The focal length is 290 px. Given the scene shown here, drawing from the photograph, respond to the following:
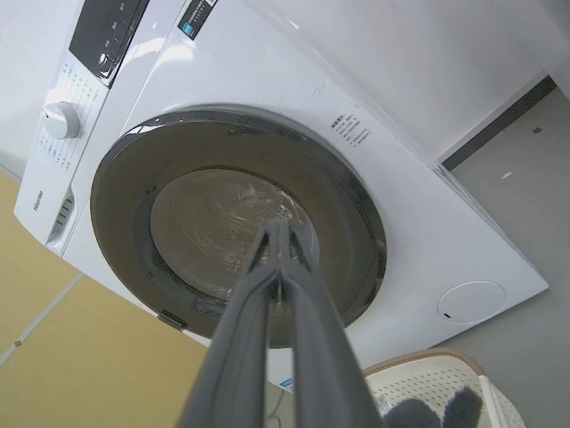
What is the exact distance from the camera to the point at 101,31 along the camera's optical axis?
0.366 metres

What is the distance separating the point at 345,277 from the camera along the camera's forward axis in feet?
1.565

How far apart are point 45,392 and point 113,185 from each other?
2.755ft

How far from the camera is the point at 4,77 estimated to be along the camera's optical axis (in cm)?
90.4

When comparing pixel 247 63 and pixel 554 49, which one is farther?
pixel 554 49

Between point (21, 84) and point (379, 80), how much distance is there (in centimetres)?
113.8

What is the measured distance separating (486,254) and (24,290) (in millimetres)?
1267

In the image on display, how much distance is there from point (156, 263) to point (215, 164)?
260mm

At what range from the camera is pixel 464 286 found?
506 mm

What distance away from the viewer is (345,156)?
1.319 ft

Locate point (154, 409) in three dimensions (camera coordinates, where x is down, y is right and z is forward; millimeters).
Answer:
(693, -460, 1004)

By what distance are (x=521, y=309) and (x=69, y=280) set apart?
51.59 inches

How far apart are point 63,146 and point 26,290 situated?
2.469 feet

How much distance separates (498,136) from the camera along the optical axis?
84.1 cm

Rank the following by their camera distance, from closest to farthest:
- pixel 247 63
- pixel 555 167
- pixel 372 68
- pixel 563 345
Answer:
pixel 247 63, pixel 563 345, pixel 555 167, pixel 372 68

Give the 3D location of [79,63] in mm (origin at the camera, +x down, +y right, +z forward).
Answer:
(-213, -290, 393)

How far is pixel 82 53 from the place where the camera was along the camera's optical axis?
0.386 meters

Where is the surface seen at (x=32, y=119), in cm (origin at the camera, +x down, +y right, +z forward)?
(-33.6, -89.1, 97.7)

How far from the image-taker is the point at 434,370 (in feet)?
1.540

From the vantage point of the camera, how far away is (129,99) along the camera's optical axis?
1.313ft

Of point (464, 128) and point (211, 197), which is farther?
point (464, 128)

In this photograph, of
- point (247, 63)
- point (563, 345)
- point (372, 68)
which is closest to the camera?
point (247, 63)

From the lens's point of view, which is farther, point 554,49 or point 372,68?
point 372,68
